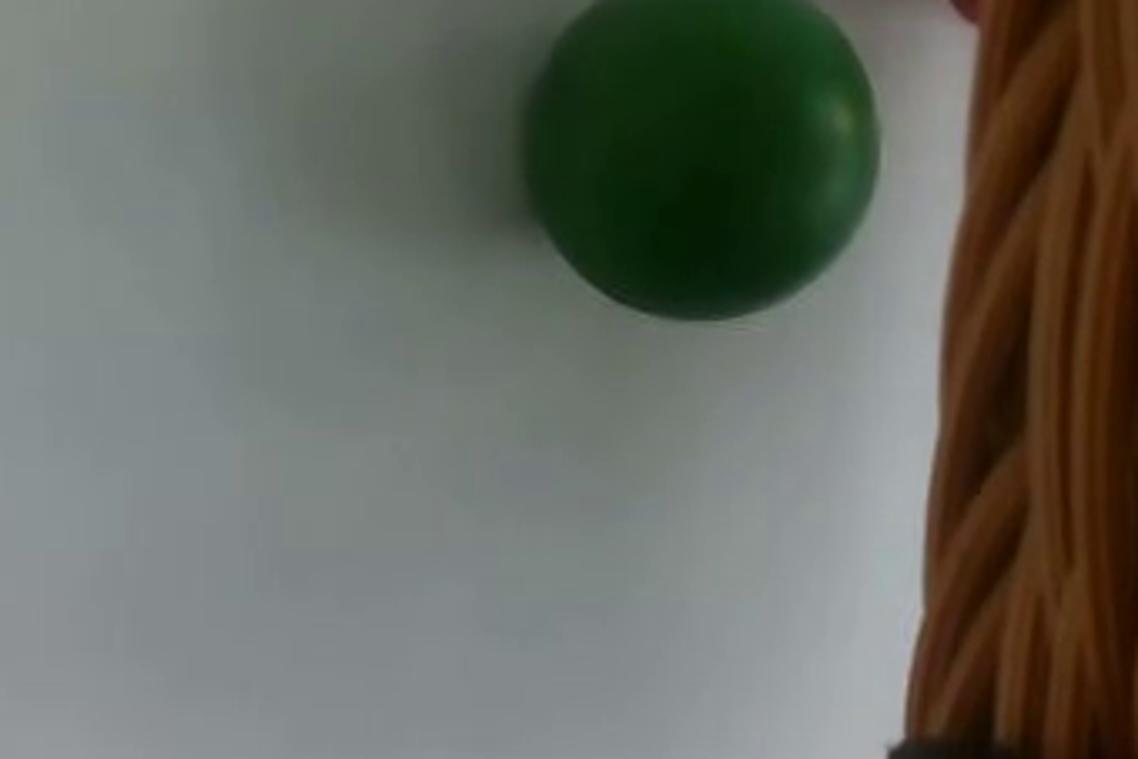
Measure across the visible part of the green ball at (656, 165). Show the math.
Physical size ≈ 4.4 cm
Endpoints: (544, 222), (858, 65)
Size in pixels = √((858 − 544)² + (222 − 65)²) = 351 px
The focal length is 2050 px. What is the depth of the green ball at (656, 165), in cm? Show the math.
Distance from the camera = focal length × physical size / size in pixels = 2050 × 4.4 / 351 = 25.7 cm
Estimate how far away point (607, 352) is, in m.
0.29
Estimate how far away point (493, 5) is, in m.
0.27
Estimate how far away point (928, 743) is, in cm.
14.0
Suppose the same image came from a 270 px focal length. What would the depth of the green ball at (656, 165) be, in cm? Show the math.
Distance from the camera = focal length × physical size / size in pixels = 270 × 4.4 / 351 = 3.4 cm
